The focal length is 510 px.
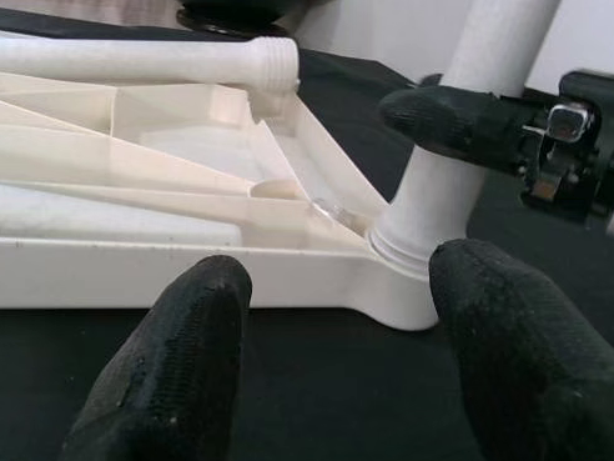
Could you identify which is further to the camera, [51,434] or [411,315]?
[411,315]

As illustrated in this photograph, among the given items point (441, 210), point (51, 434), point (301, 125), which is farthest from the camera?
point (301, 125)

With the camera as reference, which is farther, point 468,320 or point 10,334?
point 10,334

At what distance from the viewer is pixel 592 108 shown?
205 mm

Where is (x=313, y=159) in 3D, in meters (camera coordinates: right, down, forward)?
(0.005, -0.059, 0.430)

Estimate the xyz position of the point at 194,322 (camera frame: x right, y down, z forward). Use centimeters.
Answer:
(-1.6, 1.3, 7.4)

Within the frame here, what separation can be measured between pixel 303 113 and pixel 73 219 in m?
0.276

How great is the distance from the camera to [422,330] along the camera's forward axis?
28.1 centimetres

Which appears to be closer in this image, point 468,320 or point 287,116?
point 468,320

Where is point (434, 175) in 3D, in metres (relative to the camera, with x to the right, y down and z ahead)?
(0.061, -0.026, 0.250)

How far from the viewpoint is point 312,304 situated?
274mm

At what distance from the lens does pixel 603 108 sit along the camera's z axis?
203mm

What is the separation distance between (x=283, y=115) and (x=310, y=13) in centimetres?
78.3

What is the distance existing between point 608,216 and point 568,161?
0.091 feet

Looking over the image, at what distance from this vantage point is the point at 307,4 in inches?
43.10

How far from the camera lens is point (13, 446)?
0.179 m

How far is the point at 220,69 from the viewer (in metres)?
0.443

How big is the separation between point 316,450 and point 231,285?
13.7 centimetres

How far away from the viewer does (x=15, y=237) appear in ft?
0.749

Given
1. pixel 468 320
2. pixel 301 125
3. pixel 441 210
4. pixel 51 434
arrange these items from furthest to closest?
pixel 301 125, pixel 441 210, pixel 51 434, pixel 468 320

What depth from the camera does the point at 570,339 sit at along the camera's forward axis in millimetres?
65

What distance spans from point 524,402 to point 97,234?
210 millimetres

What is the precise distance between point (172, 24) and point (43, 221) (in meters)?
1.082
